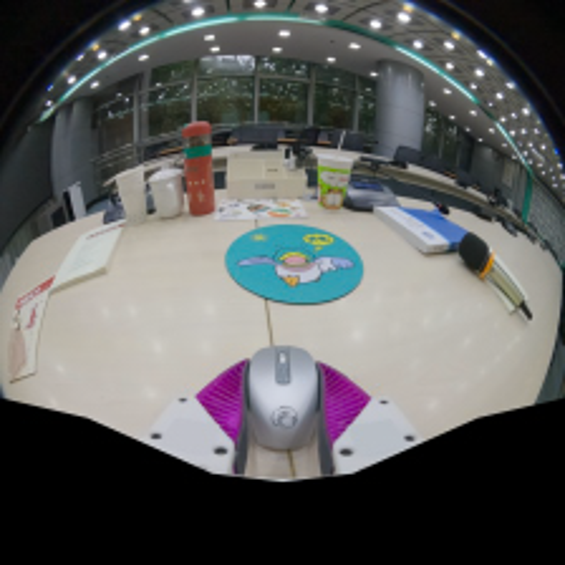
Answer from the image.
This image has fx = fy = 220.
The camera sees the surface at column 389, row 215 at a depth of 0.48 metres.
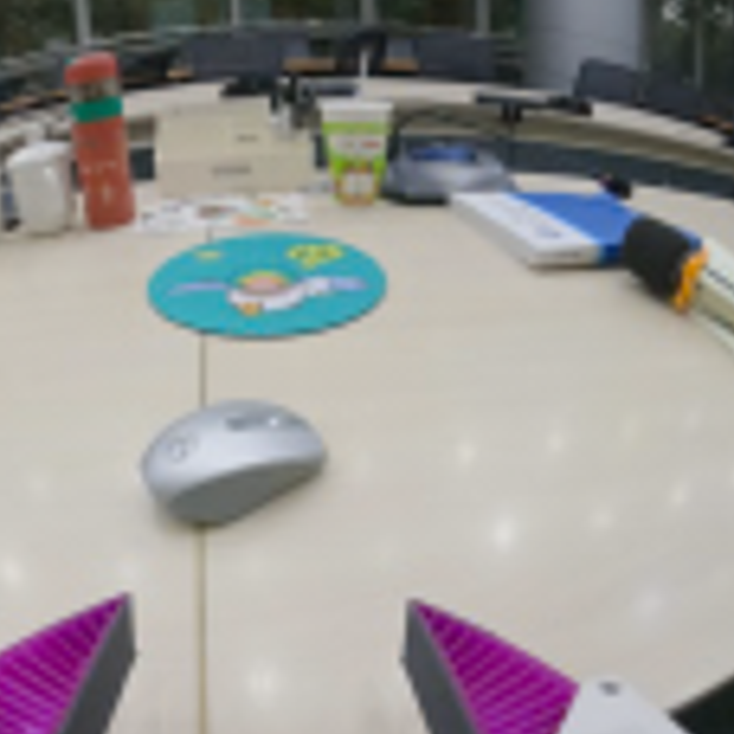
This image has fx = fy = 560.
The camera sees the surface at column 408, row 267 at a depth of 0.56 metres.
